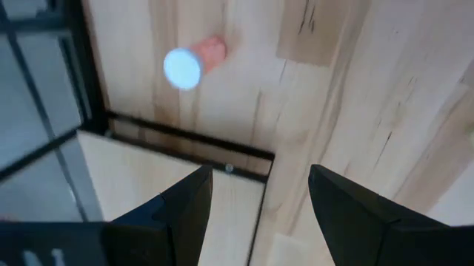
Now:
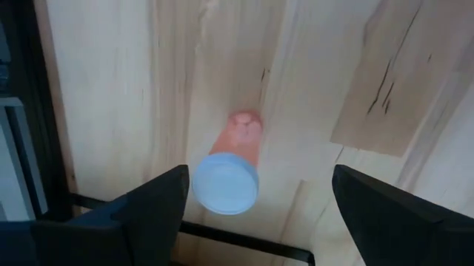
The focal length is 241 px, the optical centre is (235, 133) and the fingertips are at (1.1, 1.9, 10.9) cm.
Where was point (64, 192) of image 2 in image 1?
[101, 107]
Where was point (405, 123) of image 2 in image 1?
[328, 39]
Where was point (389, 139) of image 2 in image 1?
[318, 53]
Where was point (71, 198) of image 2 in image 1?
[107, 114]
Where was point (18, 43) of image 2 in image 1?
out of view
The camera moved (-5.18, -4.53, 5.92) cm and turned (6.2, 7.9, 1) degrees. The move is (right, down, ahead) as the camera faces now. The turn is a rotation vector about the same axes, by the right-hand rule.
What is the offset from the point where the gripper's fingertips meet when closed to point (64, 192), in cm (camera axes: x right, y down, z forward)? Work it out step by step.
In image 1: (101, 107)
Lens distortion: small
Without the rotation = (101, 107) rotated by (-6.2, -7.9, -1) degrees = (54, 135)
Parallax in y = 135 − 192 = -57 px
Pixels from centre = 135 − 133 = 2 px
Depth = (focal length × move down − pixels from centre × move ahead) ÷ parallax = (241 × (-4.53) − 2 × 5.92) ÷ (-57) = (-1091.73 − 11.84) ÷ (-57) = -1103.57 ÷ (-57) = 19.4 cm
Right of the camera ≈ -14.0 cm
Down from the camera ≈ 4.8 cm
From the fingertips = (right, down, depth) − fingertips = (-14.0, 4.8, 19.4) − (1.1, 1.9, 10.9) = (-15.1, 2.9, 8.5) cm
Between the fingers? no
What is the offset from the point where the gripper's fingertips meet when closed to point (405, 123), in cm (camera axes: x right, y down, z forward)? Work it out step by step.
In image 1: (328, 39)
Lens distortion: small
Without the rotation = (328, 39) rotated by (-6.2, -7.9, -1) degrees = (288, 70)
Parallax in x = 288 − 405 = -117 px
Pixels from centre = 288 − 235 = 53 px
Depth = (focal length × move right − pixels from centre × move ahead) ÷ parallax = (241 × (-5.18) − 53 × 5.92) ÷ (-117) = (-1248.38 − 313.76) ÷ (-117) = -1562.14 ÷ (-117) = 13.4 cm
Right of the camera = (x − centre x) × depth ÷ focal length = (405 − 235) × 13.4 ÷ 241 = 9.5 cm
Down from the camera = (y − centre y) × depth ÷ focal length = (123 − 133) × 13.4 ÷ 241 = -0.6 cm
From the fingertips = (right, down, depth) − fingertips = (9.5, -0.6, 13.4) − (1.1, 1.9, 10.9) = (8.4, -2.5, 2.5) cm
Between the fingers? no
